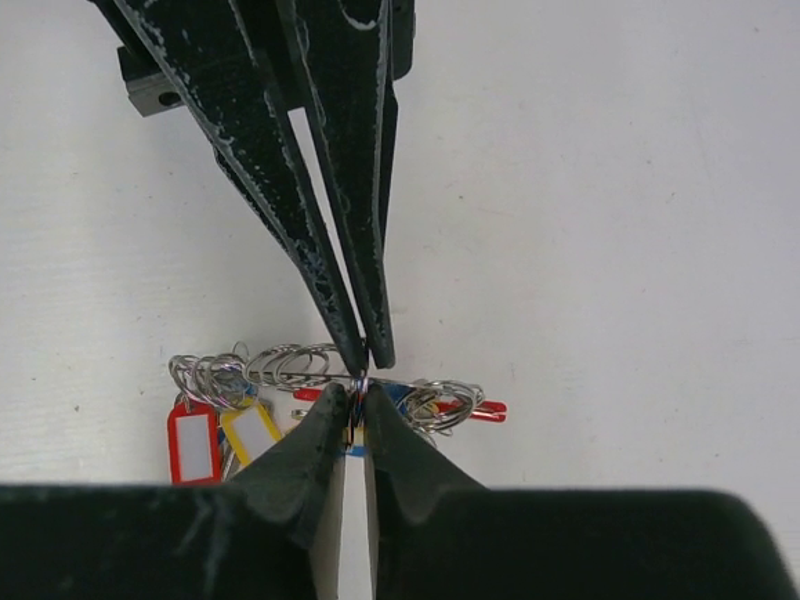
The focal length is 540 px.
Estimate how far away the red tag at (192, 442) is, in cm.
24.2
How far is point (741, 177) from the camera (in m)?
0.381
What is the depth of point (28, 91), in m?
0.271
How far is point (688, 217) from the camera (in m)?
0.362
